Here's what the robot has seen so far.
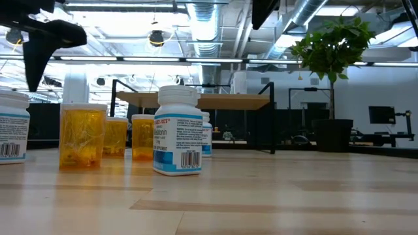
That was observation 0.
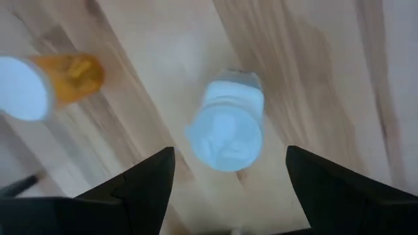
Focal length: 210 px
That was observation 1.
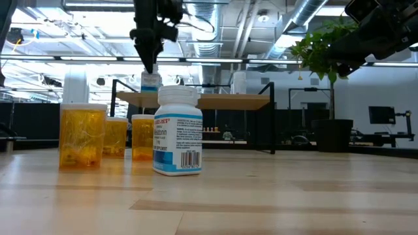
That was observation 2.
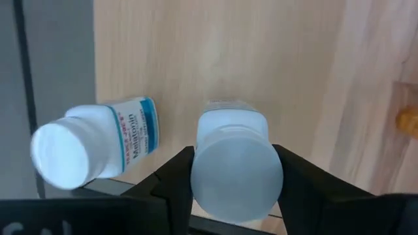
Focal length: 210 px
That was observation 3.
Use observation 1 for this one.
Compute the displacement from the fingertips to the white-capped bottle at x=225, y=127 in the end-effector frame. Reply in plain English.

About 0.003 meters left, 0.017 meters up and 0.002 meters back.

